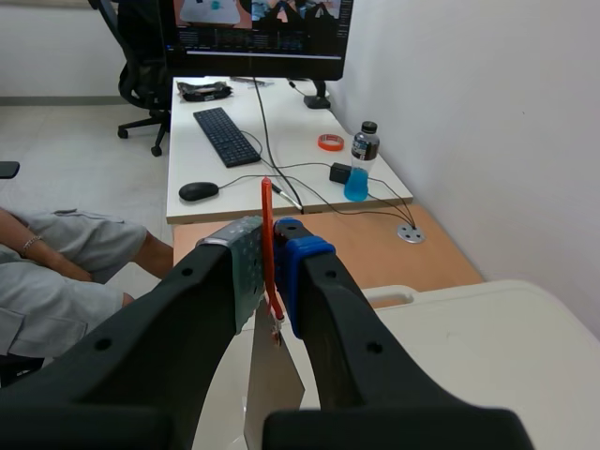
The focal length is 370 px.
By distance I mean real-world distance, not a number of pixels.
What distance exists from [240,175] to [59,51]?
250.8 cm

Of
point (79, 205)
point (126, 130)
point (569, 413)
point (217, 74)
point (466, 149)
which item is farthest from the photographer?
point (126, 130)

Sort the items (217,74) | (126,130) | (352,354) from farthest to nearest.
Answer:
(126,130) > (217,74) > (352,354)

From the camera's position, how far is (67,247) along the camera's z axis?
3.501 ft

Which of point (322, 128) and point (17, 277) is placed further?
point (322, 128)

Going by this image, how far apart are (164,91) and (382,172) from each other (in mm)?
1715

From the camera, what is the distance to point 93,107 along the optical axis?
115.28 inches

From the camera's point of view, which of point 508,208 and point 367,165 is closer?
point 508,208

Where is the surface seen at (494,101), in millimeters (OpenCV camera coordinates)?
(406, -260, 780)

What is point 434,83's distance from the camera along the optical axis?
0.97 meters

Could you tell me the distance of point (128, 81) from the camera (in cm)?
230.2

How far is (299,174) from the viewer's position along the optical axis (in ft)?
3.67

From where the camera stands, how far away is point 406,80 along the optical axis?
1093 mm

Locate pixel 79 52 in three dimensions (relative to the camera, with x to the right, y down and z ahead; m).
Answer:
(-1.679, -1.262, 2.685)

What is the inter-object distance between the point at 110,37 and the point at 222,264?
323.6 centimetres

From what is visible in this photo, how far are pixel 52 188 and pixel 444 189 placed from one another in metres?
2.15

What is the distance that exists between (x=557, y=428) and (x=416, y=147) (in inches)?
32.28

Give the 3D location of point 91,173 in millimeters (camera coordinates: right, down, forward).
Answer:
(-1313, -301, 2229)

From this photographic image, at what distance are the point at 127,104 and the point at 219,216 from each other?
2592 millimetres

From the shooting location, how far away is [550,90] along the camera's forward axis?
0.66 m

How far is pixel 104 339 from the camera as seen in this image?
0.216 feet

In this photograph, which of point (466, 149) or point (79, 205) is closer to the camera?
point (466, 149)

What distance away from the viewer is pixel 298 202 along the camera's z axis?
100.7 centimetres
